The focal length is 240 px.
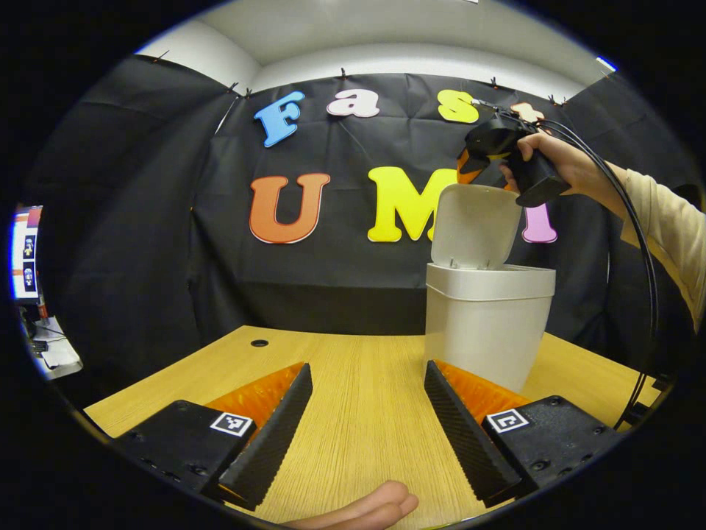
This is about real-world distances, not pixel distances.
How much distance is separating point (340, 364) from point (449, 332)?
0.294 m

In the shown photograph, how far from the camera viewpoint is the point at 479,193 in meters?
0.369

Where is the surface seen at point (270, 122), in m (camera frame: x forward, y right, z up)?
(0.766, -0.357, 0.672)

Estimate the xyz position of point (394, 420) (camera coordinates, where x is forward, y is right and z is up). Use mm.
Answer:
(282, 59, -271)

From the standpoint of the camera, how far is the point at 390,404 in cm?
32.9

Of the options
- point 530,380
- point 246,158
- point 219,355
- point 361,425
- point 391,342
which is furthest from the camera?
point 246,158

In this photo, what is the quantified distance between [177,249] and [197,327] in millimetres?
339

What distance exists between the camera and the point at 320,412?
304 millimetres

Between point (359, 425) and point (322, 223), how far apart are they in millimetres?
642

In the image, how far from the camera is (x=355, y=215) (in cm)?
74.7

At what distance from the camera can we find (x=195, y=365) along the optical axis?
390 millimetres

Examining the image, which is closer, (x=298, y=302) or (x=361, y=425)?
(x=361, y=425)

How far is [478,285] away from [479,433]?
0.232 metres

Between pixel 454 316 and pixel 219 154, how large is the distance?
1.005 metres

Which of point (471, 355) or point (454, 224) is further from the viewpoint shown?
point (454, 224)

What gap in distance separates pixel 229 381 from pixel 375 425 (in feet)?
0.949

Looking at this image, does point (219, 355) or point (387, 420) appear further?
point (219, 355)

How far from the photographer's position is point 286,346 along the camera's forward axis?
1.878ft

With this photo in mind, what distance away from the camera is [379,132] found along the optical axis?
0.753 metres

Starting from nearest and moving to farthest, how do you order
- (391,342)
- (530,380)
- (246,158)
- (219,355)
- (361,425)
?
(361,425) → (530,380) → (219,355) → (391,342) → (246,158)

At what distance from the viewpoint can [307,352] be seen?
0.545 meters

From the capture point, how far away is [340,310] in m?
0.714

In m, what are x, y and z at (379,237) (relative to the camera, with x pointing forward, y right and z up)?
(0.731, 0.081, 0.099)
